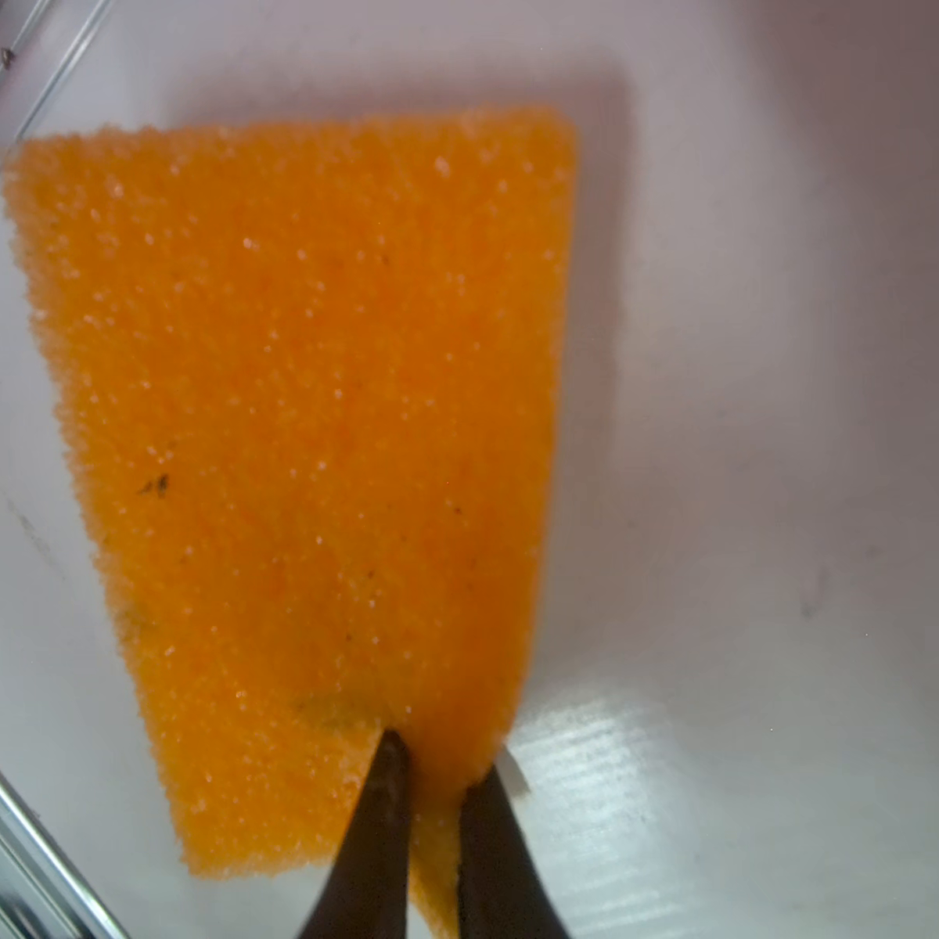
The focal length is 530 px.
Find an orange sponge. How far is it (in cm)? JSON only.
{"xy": [296, 291], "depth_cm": 7.1}
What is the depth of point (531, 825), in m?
0.104
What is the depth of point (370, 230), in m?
0.068
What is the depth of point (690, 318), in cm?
7.2
